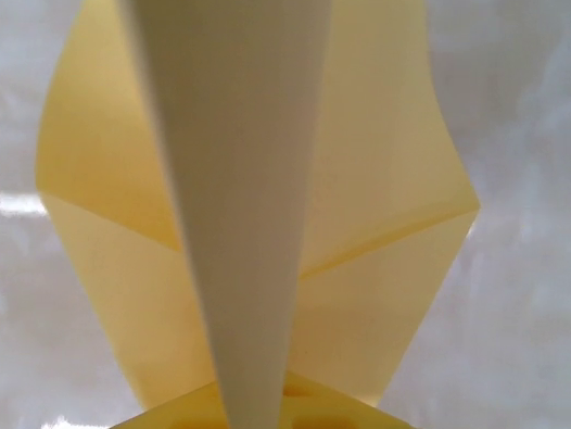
depth reading for the point at (516, 337):
16 cm
depth to the point at (343, 23):
10 cm
Euclidean the point at (87, 323)–the point at (343, 23):
13 cm
